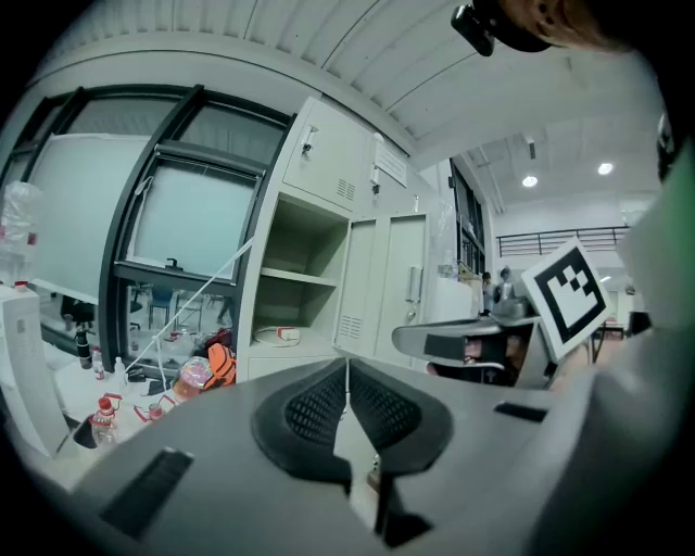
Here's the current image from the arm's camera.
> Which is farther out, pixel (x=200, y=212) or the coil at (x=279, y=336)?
Pixel (x=200, y=212)
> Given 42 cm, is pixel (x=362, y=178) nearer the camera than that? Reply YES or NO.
NO
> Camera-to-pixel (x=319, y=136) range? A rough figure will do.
47 cm
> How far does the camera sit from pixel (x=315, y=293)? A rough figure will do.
72 cm
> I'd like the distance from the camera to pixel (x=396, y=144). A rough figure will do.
150 cm
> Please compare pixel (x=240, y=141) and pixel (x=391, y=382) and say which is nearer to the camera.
Pixel (x=391, y=382)
